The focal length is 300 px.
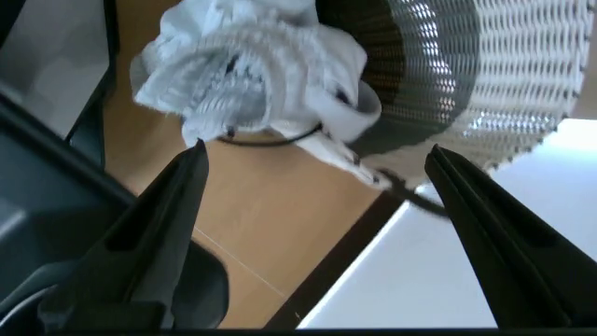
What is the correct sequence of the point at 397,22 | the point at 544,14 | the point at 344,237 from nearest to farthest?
the point at 544,14 < the point at 397,22 < the point at 344,237

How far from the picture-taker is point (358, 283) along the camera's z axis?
76.9 centimetres

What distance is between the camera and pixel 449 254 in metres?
0.695

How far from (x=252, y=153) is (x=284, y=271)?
33.2 cm

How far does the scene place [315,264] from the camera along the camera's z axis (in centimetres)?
82.8

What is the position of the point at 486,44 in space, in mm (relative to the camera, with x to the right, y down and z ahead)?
(319, -212, 508)

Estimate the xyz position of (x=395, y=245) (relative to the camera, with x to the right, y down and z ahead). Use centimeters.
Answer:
(25.4, 19.6, 79.1)

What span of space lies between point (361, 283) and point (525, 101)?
52.8 centimetres

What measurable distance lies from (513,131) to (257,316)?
2.351ft

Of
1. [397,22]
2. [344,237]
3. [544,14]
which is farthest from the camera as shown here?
[344,237]

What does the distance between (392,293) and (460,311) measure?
0.486ft

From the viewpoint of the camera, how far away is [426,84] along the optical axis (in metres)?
0.606

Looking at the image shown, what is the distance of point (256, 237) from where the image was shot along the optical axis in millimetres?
732

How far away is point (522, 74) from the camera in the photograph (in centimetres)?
47.8

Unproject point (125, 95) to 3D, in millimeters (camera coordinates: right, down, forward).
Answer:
(-311, -134, 544)

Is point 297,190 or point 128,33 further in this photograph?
point 297,190

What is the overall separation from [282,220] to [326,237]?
147 mm

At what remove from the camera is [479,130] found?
498mm

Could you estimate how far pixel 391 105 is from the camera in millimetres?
650

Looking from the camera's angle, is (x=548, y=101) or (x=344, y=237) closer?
(x=548, y=101)

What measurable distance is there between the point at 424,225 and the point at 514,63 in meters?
0.427

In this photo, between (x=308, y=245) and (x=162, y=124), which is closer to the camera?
(x=162, y=124)

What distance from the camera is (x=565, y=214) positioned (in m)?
0.581
